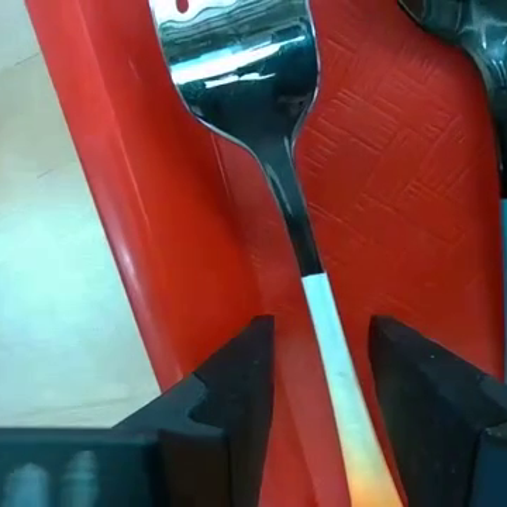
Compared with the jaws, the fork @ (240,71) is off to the left.
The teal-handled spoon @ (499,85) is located 7 cm from the end effector's fingertips.
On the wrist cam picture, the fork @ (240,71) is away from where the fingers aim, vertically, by 6 cm up.
